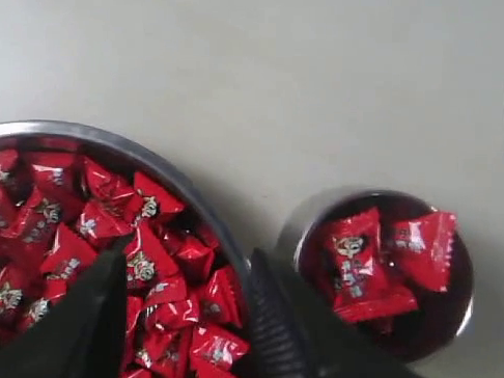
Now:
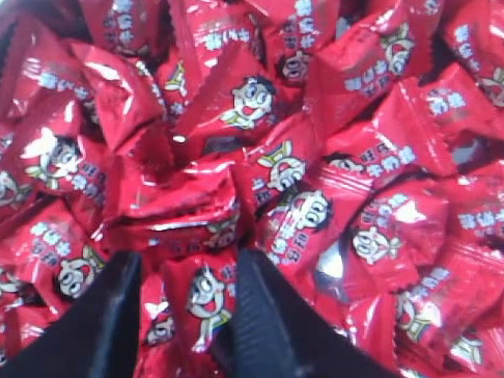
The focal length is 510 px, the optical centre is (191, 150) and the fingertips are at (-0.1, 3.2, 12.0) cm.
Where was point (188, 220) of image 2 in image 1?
out of view
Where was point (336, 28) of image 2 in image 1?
[15, 211]
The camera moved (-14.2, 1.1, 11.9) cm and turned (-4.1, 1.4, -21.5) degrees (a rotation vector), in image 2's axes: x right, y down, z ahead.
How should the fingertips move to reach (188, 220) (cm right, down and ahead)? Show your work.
In image 1: out of view, so can't triangulate
Depth ≈ 13.2 cm
Right of the camera = (x - centre x) × depth / focal length = (188 - 191) × 13.2 / 510 = -0.1 cm
Down from the camera = (y - centre y) × depth / focal length = (220 - 150) × 13.2 / 510 = 1.8 cm
Offset = (right, down, depth) - fingertips = (-0.1, 1.8, 13.2) - (-0.1, 3.2, 12.0) = (0.0, -1.4, 1.2) cm
Between the fingers? no
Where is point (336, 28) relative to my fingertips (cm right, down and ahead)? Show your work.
In image 1: (15, 211)
Lens distortion: small
Without the rotation = (15, 211) rotated by (4.1, -1.4, 21.5) degrees = (-2, 104)
Disparity in x = -2 - 336 = -338 px
Pixels from centre = -2 - 191 = -193 px
Depth = (focal length × move right - pixels from centre × move ahead) / disparity = (510 × (-14.2) - (-193) × 11.9) / (-338) = (-7242 - (-2296.7)) / (-338) = -4945.3 / (-338) = 14.6 cm
Right of the camera = (x - centre x) × depth / focal length = (336 - 191) × 14.6 / 510 = 4.2 cm
Down from the camera = (y - centre y) × depth / focal length = (28 - 150) × 14.6 / 510 = -3.5 cm
Offset = (right, down, depth) - fingertips = (4.2, -3.5, 14.6) - (-0.1, 3.2, 12.0) = (4.3, -6.7, 2.6) cm
Between the fingers? no
